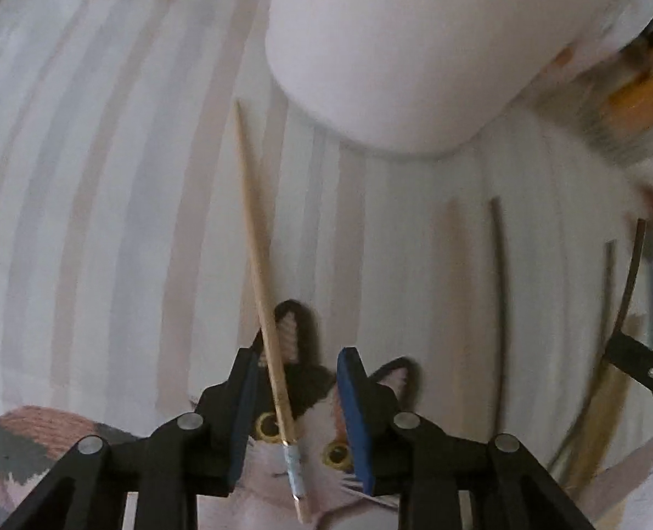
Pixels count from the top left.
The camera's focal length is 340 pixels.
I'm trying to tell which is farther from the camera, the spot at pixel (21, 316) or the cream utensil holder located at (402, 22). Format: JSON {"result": "spot at pixel (21, 316)"}
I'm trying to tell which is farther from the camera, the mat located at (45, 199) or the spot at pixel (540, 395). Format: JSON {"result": "spot at pixel (540, 395)"}
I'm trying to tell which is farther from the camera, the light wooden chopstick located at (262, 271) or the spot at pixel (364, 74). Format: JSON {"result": "light wooden chopstick located at (262, 271)"}
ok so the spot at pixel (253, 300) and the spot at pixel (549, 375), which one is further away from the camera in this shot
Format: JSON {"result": "spot at pixel (549, 375)"}
